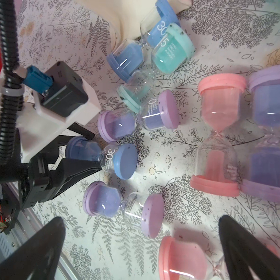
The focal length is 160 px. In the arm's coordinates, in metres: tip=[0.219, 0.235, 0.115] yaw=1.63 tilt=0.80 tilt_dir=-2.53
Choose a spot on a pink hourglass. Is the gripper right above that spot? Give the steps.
Pink hourglass: at (183, 259)
Spot straight below the gripper: (184, 199)
Offset right in the image ≈ 0.004 m
Offset up in the image ≈ -0.046 m
Image right, in the arm's axes = (cos(yaw), sin(yaw)) = (cos(1.63), sin(1.63)) = (-0.059, 0.998)
Image up, in the arm's axes = (-sin(yaw), cos(yaw)) = (-0.998, -0.059)
Move = offset right × image right + offset up × image up = 0.004 × (-0.059, 0.998) + (-0.046) × (-0.998, -0.059) = (0.046, 0.007) m
Target = tip + move = (0.219, 0.235) + (0.046, 0.007) = (0.265, 0.242) m
Distance to move = √(0.046² + 0.007²) = 0.047 m
Lined up (within 0.02 m)? 0.047 ≥ 0.02, so no
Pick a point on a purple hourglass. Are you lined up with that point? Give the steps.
Purple hourglass: at (125, 208)
Spot straight below the gripper: (184, 199)
Offset right in the image ≈ -0.059 m
Offset up in the image ≈ -0.009 m
Image right, in the arm's axes = (cos(yaw), sin(yaw)) = (cos(1.63), sin(1.63)) = (-0.059, 0.998)
Image up, in the arm's axes = (-sin(yaw), cos(yaw)) = (-0.998, -0.059)
Move = offset right × image right + offset up × image up = -0.059 × (-0.059, 0.998) + (-0.009) × (-0.998, -0.059) = (0.012, -0.058) m
Target = tip + move = (0.219, 0.235) + (0.012, -0.058) = (0.231, 0.177) m
Distance to move = √(0.012² + (-0.058)²) = 0.059 m
Lined up (within 0.02 m)? 0.059 ≥ 0.02, so no
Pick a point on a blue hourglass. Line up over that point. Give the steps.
Blue hourglass: at (110, 158)
Spot straight below the gripper: (184, 199)
Offset right in the image ≈ -0.084 m
Offset up in the image ≈ 0.045 m
Image right, in the arm's axes = (cos(yaw), sin(yaw)) = (cos(1.63), sin(1.63)) = (-0.059, 0.998)
Image up, in the arm's axes = (-sin(yaw), cos(yaw)) = (-0.998, -0.059)
Move = offset right × image right + offset up × image up = -0.084 × (-0.059, 0.998) + 0.045 × (-0.998, -0.059) = (-0.040, -0.086) m
Target = tip + move = (0.219, 0.235) + (-0.040, -0.086) = (0.179, 0.149) m
Distance to move = √((-0.040)² + (-0.086)²) = 0.095 m
Lined up before the move (within 0.02 m)? 0.095 ≥ 0.02, so no
